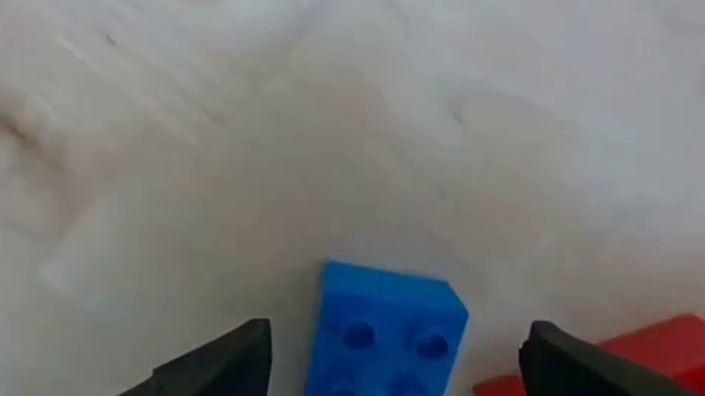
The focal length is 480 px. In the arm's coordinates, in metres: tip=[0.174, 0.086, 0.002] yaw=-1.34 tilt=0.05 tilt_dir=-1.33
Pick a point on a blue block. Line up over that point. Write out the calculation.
Blue block: pixel (384, 385)
Going straight down, the gripper lands at: (399, 337)
Gap right in the picture ≈ -0.004 m
Gap up in the picture ≈ -0.009 m
Picture right, in the arm's axes = (cos(yaw), sin(yaw)) = (cos(-1.34), sin(-1.34)) = (0.229, -0.973)
Picture up, in the arm's axes = (-sin(yaw), cos(yaw)) = (0.973, 0.229)
Move = gap right * picture right + gap up * picture up = -0.004 * (0.229, -0.973) + (-0.009) * (0.973, 0.229) = (-0.010, 0.002) m
Goal = tip + move = (0.174, 0.086) + (-0.010, 0.002) = (0.164, 0.088) m
Distance to move = sqrt((-0.010)^2 + 0.002^2) = 0.010 m
Lined up before moving (within 0.02 m)? 0.010 < 0.02, so yes
